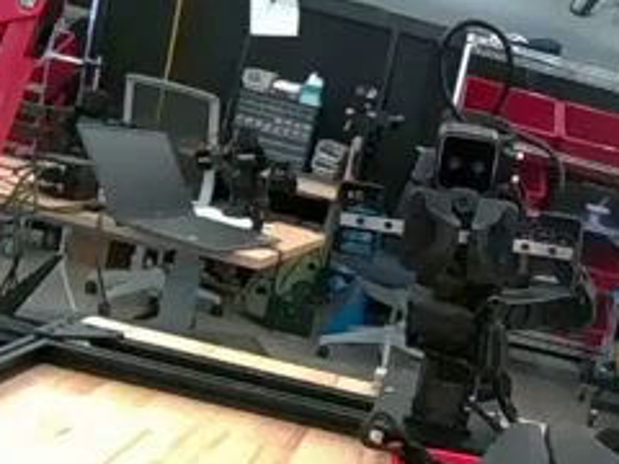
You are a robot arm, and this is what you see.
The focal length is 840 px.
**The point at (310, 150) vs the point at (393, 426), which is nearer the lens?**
The point at (393, 426).

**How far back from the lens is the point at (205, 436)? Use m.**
About 0.71 m.

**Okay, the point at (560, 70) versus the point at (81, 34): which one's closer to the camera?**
The point at (560, 70).

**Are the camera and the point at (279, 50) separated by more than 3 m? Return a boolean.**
True

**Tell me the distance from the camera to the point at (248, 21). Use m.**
About 5.44 m.

